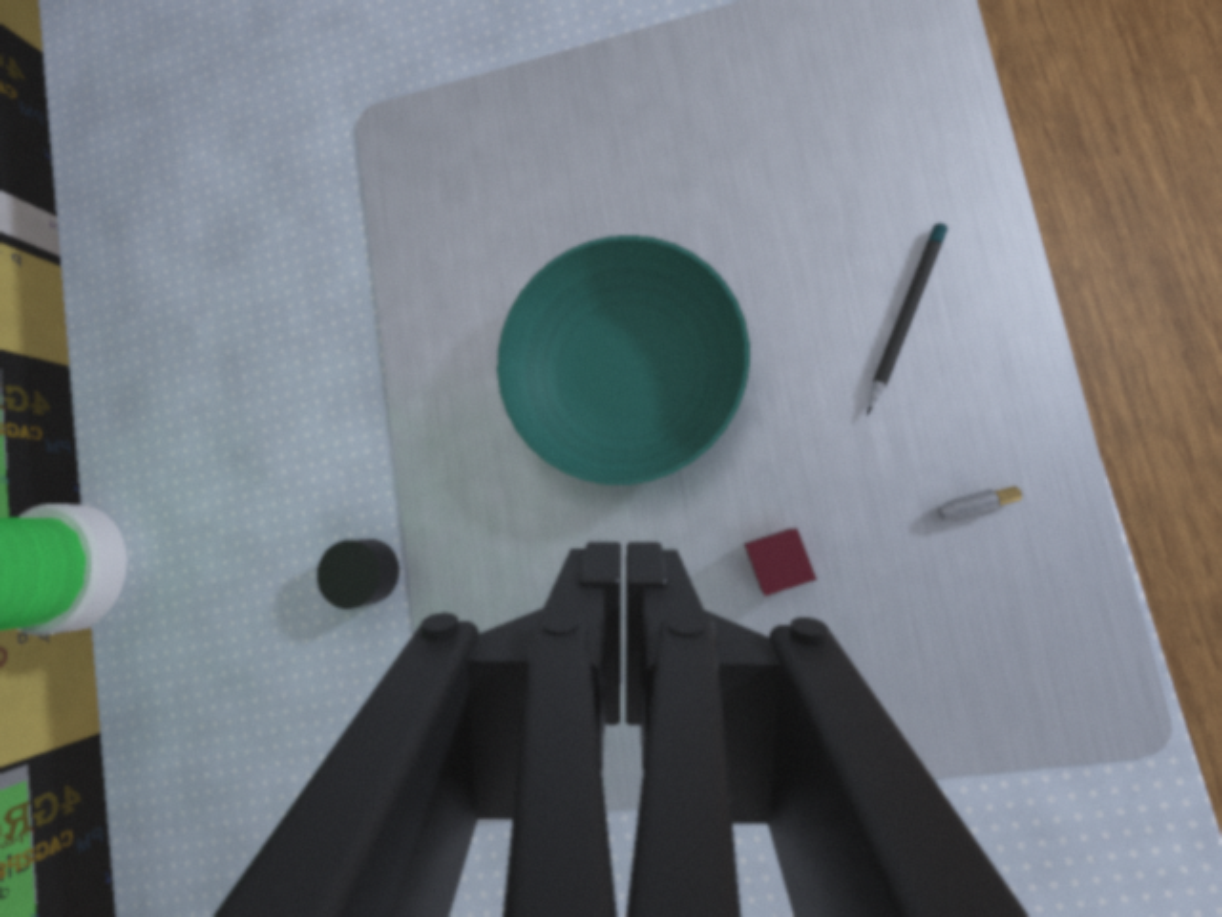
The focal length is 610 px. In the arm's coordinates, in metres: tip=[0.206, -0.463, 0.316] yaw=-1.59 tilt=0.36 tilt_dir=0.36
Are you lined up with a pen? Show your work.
Pen: at (907, 312)
Spot straight below the gripper: (683, 547)
Error right in the image ≈ 0.131 m
Error up in the image ≈ 0.141 m
Image right, in the arm's axes = (cos(yaw), sin(yaw)) = (cos(-1.59), sin(-1.59)) = (-0.019, -1.000)
Image up, in the arm's axes = (-sin(yaw), cos(yaw)) = (1.000, -0.019)
Move = error right * image right + error up * image up = 0.131 * (-0.019, -1.000) + 0.141 * (1.000, -0.019) = (0.139, -0.134) m
Goal = tip + move = (0.206, -0.463) + (0.139, -0.134) = (0.345, -0.597) m
Distance to move = sqrt(0.139^2 + (-0.134)^2) = 0.193 m
Lined up (within 0.02 m)? 0.193 >= 0.02, so no
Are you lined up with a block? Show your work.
Block: at (779, 560)
Spot straight below the gripper: (683, 547)
Error right in the image ≈ 0.054 m
Error up in the image ≈ -0.004 m
Image right, in the arm's axes = (cos(yaw), sin(yaw)) = (cos(-1.59), sin(-1.59)) = (-0.019, -1.000)
Image up, in the arm's axes = (-sin(yaw), cos(yaw)) = (1.000, -0.019)
Move = error right * image right + error up * image up = 0.054 * (-0.019, -1.000) + (-0.004) * (1.000, -0.019) = (-0.005, -0.054) m
Goal = tip + move = (0.206, -0.463) + (-0.005, -0.054) = (0.201, -0.517) m
Distance to move = sqrt((-0.005)^2 + (-0.054)^2) = 0.054 m
Lined up (within 0.02 m)? 0.054 >= 0.02, so no
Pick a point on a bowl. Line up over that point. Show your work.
Bowl: at (623, 360)
Spot straight below the gripper: (683, 547)
Error right in the image ≈ -0.038 m
Error up in the image ≈ 0.118 m
Image right, in the arm's axes = (cos(yaw), sin(yaw)) = (cos(-1.59), sin(-1.59)) = (-0.019, -1.000)
Image up, in the arm's axes = (-sin(yaw), cos(yaw)) = (1.000, -0.019)
Move = error right * image right + error up * image up = -0.038 * (-0.019, -1.000) + 0.118 * (1.000, -0.019) = (0.119, 0.036) m
Goal = tip + move = (0.206, -0.463) + (0.119, 0.036) = (0.325, -0.427) m
Distance to move = sqrt(0.119^2 + 0.036^2) = 0.124 m
Already lined up (within 0.02 m)? 0.124 >= 0.02, so no
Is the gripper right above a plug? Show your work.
Plug: at (978, 503)
Spot straight below the gripper: (683, 547)
Error right in the image ≈ 0.163 m
Error up in the image ≈ 0.029 m
Image right, in the arm's axes = (cos(yaw), sin(yaw)) = (cos(-1.59), sin(-1.59)) = (-0.019, -1.000)
Image up, in the arm's axes = (-sin(yaw), cos(yaw)) = (1.000, -0.019)
Move = error right * image right + error up * image up = 0.163 * (-0.019, -1.000) + 0.029 * (1.000, -0.019) = (0.026, -0.164) m
Goal = tip + move = (0.206, -0.463) + (0.026, -0.164) = (0.232, -0.627) m
Distance to move = sqrt(0.026^2 + (-0.164)^2) = 0.166 m
Lined up (within 0.02 m)? 0.166 >= 0.02, so no
